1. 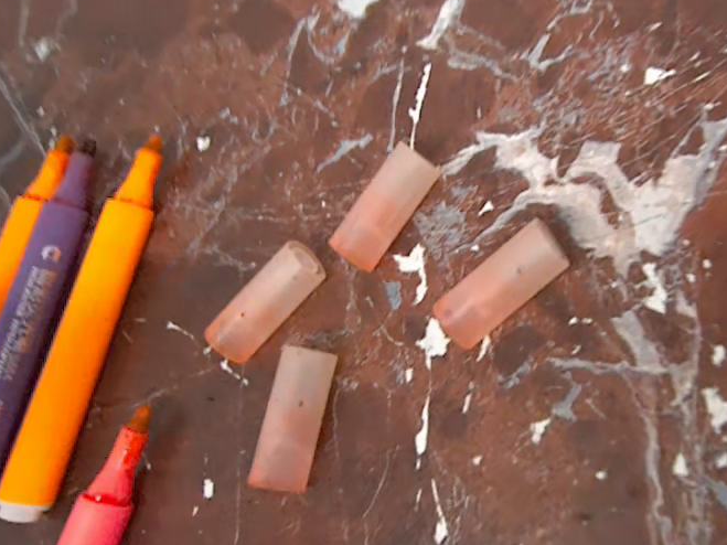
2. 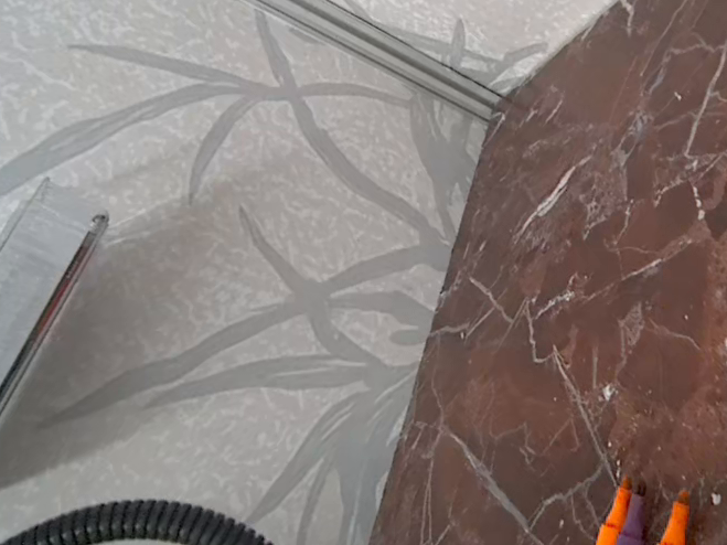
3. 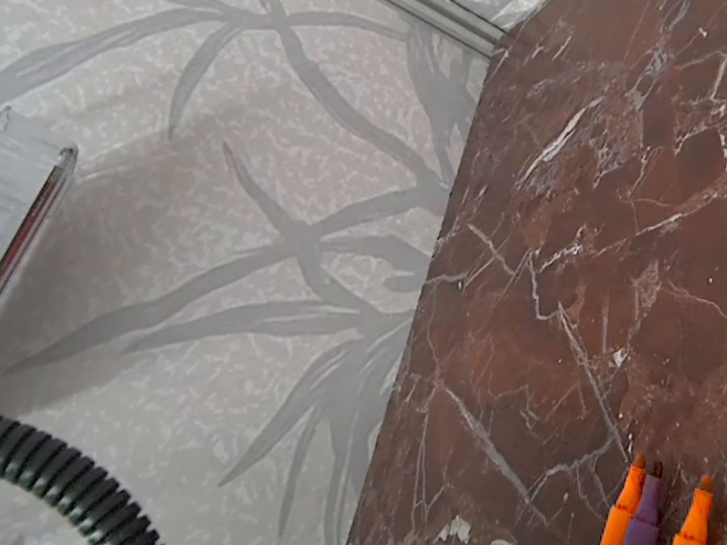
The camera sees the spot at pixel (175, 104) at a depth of 0.799 meters.
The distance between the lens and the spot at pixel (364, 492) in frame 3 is 0.734 meters.
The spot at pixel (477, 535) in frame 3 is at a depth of 0.511 meters.
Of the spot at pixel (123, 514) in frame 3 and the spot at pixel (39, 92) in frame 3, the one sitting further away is the spot at pixel (39, 92) in frame 3.
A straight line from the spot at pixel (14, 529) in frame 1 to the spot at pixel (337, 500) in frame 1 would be 0.129 meters long.
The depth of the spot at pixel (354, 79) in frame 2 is 0.922 meters.
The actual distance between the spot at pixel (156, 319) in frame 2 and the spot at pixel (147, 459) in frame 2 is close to 0.122 meters.
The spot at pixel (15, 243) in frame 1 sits 0.322 meters from the camera.
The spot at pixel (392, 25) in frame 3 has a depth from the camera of 0.867 meters.
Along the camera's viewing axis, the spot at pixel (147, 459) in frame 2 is 0.808 meters out.
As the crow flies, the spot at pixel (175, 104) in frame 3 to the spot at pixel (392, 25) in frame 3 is 0.244 meters.
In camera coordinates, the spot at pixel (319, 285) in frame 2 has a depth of 0.875 meters.
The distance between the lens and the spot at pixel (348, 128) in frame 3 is 0.843 meters.
